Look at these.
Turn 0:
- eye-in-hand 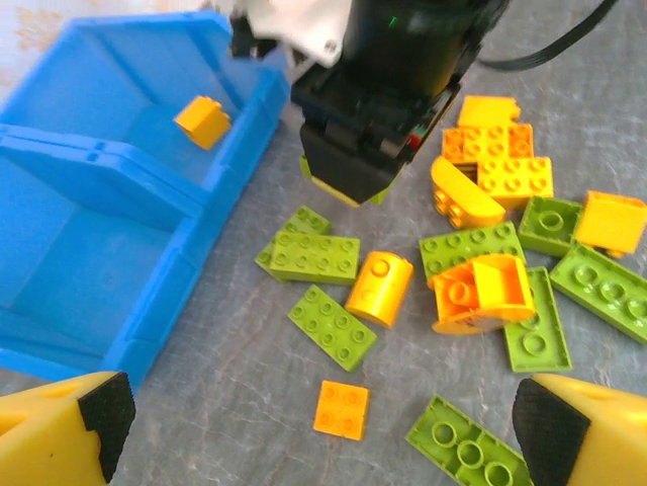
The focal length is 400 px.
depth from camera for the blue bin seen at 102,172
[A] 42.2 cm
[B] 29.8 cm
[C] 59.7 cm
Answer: B
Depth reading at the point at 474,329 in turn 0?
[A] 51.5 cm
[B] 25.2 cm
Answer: B
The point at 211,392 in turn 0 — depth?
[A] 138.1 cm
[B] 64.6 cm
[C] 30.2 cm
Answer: C
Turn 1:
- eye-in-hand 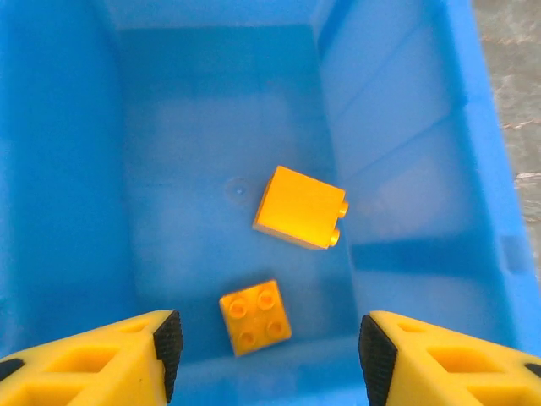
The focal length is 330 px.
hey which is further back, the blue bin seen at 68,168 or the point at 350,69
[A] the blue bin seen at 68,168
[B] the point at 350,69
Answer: B
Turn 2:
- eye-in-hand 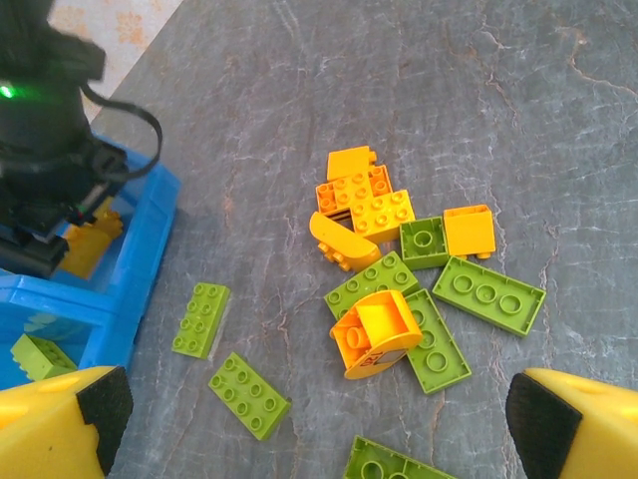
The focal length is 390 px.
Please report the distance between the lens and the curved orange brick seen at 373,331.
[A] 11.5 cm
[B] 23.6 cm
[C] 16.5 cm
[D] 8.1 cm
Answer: B
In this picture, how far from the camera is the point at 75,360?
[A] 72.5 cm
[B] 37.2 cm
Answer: B
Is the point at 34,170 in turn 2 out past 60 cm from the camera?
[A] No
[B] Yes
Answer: A
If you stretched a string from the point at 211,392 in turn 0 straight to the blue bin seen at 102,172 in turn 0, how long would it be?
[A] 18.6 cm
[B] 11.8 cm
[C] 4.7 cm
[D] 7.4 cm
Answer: A
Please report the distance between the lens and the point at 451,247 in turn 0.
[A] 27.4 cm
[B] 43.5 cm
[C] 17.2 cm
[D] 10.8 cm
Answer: A
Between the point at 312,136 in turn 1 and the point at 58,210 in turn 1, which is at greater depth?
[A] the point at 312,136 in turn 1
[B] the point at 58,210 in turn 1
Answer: A
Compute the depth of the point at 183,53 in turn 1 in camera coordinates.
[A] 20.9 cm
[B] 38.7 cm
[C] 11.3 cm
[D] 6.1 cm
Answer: A
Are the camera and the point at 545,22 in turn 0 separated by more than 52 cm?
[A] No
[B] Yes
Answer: A
